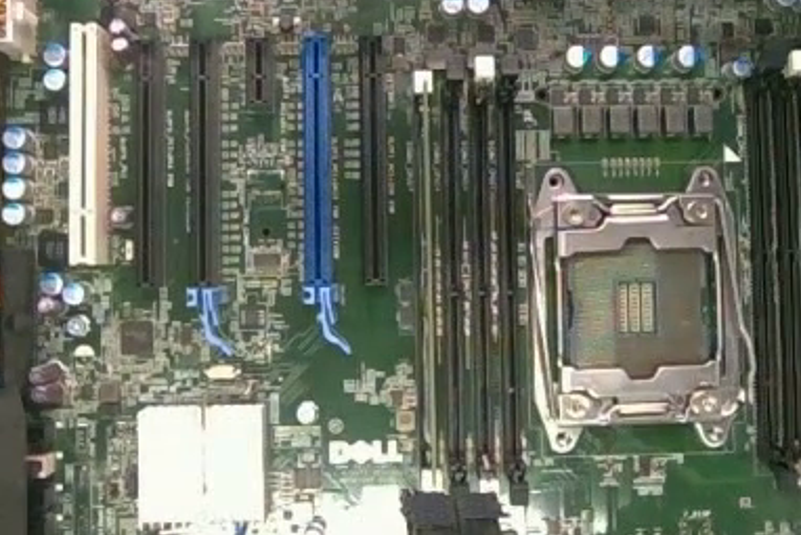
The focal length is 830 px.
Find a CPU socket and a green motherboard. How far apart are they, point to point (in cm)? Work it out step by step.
CPU socket: at (640, 340), depth ≈ 30.1 cm
Green motherboard: at (403, 223), depth ≈ 30.4 cm
Difference across the image ≈ 9.7 cm
Depth difference = 30.4 − 30.1 = 0.3 cm
Straight-line distance = √(difference across the image² + depth difference²) = √(9.7² + 0.3²) = 9.7 cm
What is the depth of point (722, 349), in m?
0.30
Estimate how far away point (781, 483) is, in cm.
29.2
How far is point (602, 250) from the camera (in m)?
0.30
